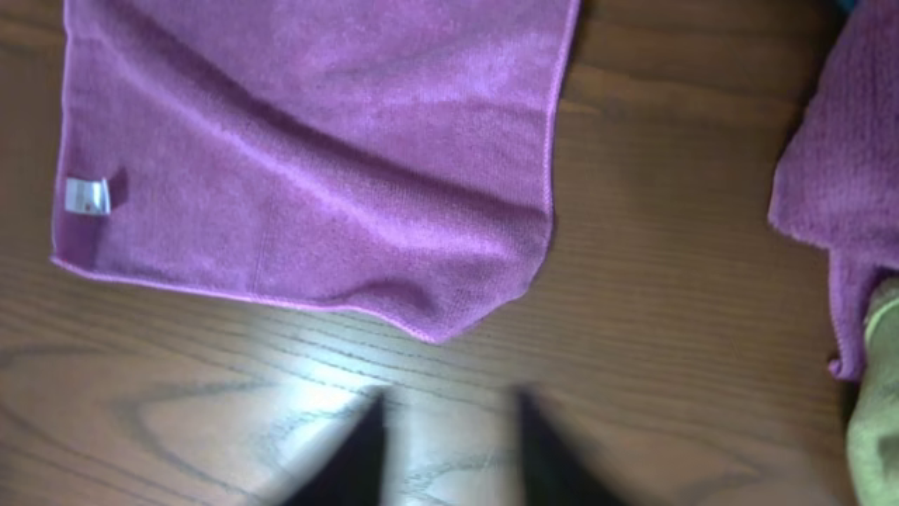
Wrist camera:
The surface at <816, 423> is 0 cm above the tabletop.
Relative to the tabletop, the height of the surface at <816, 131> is 2 cm.
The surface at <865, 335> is 2 cm above the tabletop.
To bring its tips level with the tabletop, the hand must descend 16 cm.
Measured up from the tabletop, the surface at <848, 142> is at 3 cm.
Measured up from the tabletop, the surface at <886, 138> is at 4 cm.
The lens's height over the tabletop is 26 cm.
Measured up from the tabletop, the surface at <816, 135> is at 2 cm.
